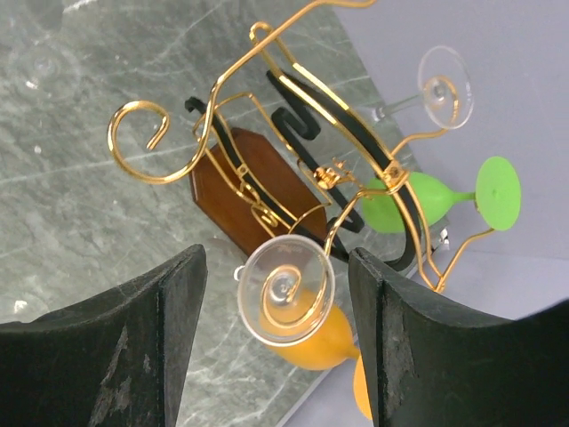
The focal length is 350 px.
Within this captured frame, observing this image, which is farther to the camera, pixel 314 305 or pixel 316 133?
pixel 316 133

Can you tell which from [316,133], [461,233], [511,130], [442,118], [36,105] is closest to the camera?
[316,133]

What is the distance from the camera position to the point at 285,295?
229 millimetres

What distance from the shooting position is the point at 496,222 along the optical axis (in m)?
0.34

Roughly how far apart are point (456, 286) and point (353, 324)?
0.648 feet

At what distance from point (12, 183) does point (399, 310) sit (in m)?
0.45

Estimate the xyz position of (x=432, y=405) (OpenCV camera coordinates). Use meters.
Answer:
(0.029, 0.039, 0.070)

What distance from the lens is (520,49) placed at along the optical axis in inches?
16.51

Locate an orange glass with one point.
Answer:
(333, 342)

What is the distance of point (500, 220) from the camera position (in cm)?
34.8

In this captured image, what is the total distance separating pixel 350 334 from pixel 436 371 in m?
0.30

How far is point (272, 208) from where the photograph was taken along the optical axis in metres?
0.48

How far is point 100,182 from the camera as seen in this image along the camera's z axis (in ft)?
1.37

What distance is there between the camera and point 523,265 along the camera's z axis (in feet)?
1.84

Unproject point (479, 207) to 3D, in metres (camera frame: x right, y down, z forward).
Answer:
(0.183, -0.003, 0.338)

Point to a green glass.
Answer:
(391, 209)

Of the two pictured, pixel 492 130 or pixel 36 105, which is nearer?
pixel 36 105

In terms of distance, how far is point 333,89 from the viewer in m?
0.57

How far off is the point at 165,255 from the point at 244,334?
0.16m
